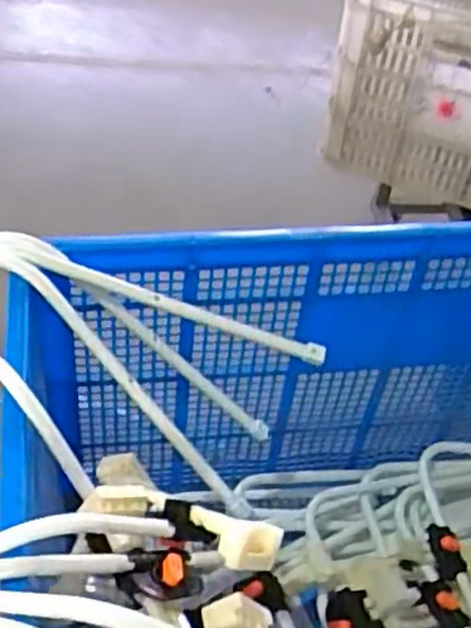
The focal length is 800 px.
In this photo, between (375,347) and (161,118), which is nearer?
(375,347)

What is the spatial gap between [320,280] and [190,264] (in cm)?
17.6

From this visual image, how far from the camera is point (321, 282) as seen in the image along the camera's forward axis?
1069 mm

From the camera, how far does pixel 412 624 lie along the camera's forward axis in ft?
3.632

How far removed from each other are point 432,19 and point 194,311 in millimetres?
677

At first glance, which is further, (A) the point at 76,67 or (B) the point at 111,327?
(A) the point at 76,67

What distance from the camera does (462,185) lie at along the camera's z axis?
58.73 inches

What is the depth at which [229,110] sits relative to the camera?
258.8 cm

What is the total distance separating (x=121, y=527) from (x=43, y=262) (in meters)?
0.367

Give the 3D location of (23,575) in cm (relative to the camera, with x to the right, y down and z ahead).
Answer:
(-17.7, 21.8, 64.6)

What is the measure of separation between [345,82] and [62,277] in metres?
0.766

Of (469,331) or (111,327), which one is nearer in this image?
(111,327)

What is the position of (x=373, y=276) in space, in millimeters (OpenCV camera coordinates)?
(180, -48, 1076)

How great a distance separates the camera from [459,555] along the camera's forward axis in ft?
3.871

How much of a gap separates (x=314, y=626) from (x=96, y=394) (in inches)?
18.77

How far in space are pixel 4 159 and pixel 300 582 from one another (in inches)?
75.54

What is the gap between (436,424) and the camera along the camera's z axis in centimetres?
136.3

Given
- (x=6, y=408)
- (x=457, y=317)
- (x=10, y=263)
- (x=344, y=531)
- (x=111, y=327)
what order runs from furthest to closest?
1. (x=344, y=531)
2. (x=457, y=317)
3. (x=111, y=327)
4. (x=10, y=263)
5. (x=6, y=408)

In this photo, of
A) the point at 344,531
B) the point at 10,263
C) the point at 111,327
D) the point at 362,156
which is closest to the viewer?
the point at 10,263

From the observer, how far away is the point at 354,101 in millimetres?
1502

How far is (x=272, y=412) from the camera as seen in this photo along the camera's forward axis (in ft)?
4.085

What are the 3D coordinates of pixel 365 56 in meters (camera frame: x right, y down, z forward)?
(0.217, -0.430, 1.406)

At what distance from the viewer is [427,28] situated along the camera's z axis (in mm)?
1330
